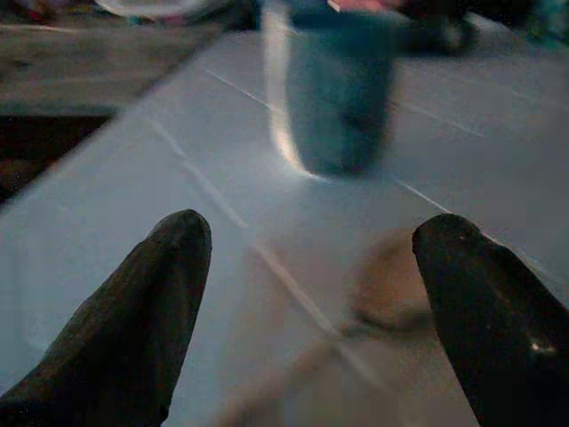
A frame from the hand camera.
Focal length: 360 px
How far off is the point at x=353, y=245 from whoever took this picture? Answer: Around 18.3 cm.
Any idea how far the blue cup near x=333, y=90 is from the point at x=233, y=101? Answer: Around 17.5 cm.
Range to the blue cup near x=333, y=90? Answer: Around 19.1 cm.
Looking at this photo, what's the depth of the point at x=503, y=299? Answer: Around 6.6 cm.
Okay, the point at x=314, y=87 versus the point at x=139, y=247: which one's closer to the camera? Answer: The point at x=139, y=247.
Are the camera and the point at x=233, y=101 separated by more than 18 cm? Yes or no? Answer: Yes.
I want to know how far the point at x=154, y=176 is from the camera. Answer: Around 24.3 cm.
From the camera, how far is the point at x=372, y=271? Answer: Around 16.6 cm.
